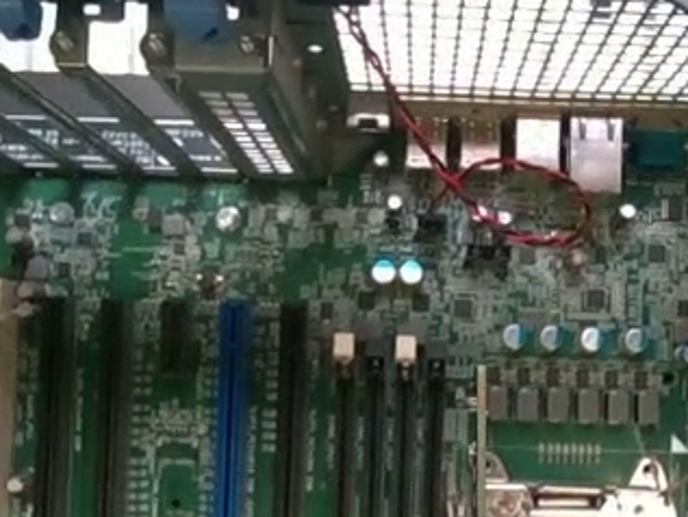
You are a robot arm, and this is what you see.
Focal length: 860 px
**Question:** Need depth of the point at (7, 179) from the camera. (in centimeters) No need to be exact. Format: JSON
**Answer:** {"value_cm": 32}

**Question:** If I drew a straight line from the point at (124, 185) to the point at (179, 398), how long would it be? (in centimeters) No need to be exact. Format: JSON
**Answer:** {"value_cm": 8}

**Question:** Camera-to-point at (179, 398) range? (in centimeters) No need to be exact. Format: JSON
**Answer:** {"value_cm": 30}

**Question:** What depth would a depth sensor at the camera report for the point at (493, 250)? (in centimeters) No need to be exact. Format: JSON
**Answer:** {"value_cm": 29}

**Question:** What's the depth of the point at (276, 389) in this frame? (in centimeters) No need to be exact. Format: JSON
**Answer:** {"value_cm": 30}

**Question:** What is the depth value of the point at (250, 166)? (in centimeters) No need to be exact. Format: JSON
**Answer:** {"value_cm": 29}

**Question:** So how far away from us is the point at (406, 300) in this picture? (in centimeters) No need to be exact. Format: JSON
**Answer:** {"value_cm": 30}

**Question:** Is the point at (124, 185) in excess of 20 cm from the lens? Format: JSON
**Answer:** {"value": true}

